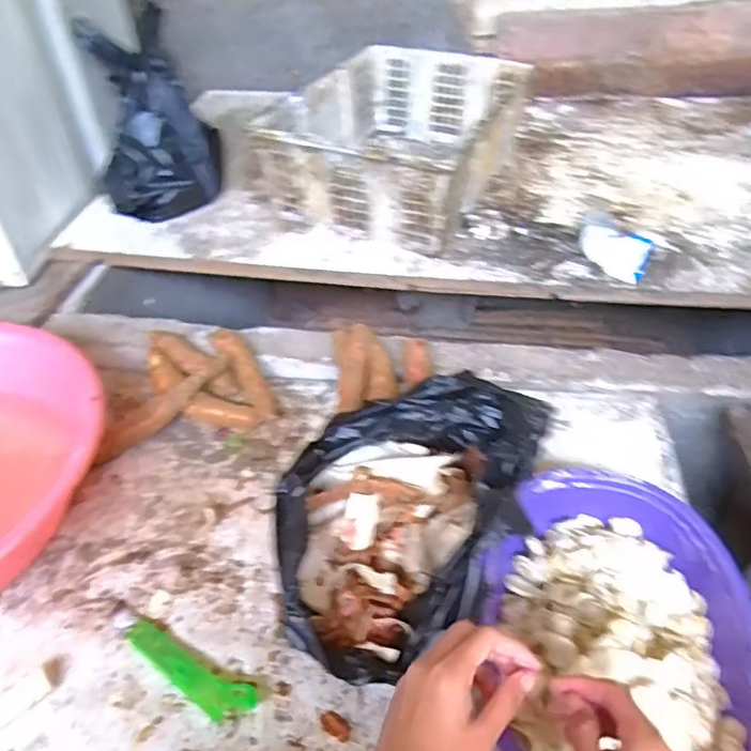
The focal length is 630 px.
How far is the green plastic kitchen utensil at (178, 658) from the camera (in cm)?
55.4
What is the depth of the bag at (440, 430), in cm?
58.3
